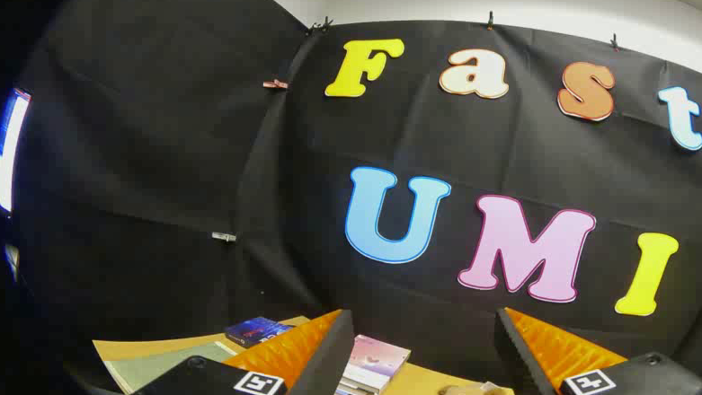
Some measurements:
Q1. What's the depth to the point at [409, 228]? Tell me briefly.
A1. Looks like 35.4 inches.

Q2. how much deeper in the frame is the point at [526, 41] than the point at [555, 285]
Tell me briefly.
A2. It's 6.3 inches farther away.

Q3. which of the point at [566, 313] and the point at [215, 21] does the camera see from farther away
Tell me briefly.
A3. The point at [215, 21], it's more distant.

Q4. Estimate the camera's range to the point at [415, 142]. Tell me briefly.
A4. Estimated at 37.3 inches.

